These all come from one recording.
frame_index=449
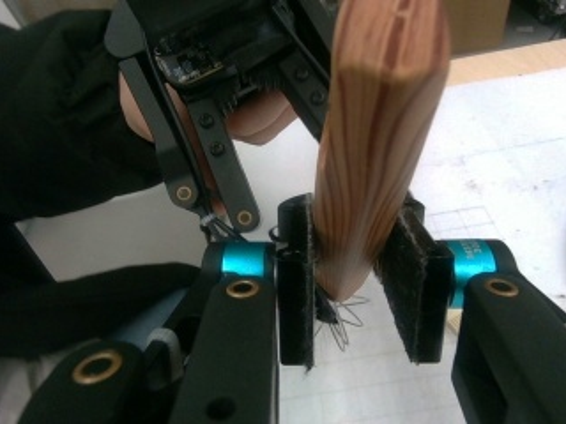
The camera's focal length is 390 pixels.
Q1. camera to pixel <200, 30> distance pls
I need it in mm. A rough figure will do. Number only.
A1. 137

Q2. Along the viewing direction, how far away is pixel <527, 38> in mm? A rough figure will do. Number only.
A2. 1708

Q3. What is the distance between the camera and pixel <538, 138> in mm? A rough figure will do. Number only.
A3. 379

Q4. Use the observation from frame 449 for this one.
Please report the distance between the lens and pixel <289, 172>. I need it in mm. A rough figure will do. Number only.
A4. 418

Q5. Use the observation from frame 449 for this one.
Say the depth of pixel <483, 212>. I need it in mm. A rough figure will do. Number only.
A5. 329

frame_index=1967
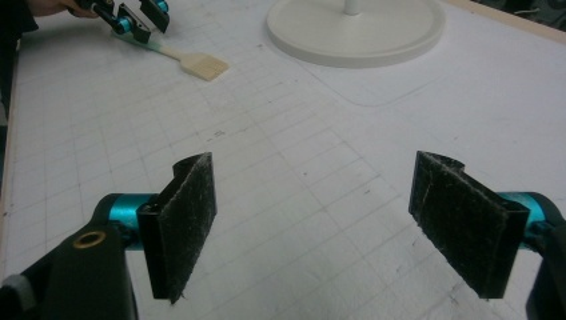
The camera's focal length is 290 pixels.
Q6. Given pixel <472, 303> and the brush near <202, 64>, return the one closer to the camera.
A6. pixel <472, 303>

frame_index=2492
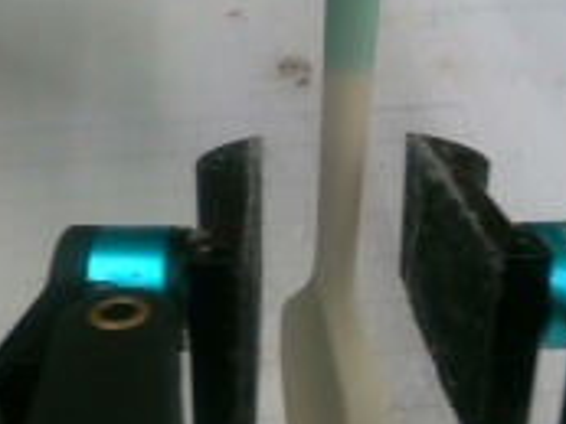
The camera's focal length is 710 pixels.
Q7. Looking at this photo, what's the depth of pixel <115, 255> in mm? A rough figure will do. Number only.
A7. 81

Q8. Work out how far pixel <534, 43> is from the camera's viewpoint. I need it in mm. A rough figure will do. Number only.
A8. 354

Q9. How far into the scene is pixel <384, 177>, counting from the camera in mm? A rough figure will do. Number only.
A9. 294

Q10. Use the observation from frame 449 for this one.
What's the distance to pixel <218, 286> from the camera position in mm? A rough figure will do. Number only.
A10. 68

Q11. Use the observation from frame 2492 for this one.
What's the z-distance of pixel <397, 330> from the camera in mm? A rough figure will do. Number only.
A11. 250

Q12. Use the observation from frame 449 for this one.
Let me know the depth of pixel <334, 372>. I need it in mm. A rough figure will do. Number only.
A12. 263

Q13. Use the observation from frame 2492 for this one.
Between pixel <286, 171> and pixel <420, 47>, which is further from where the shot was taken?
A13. pixel <420, 47>

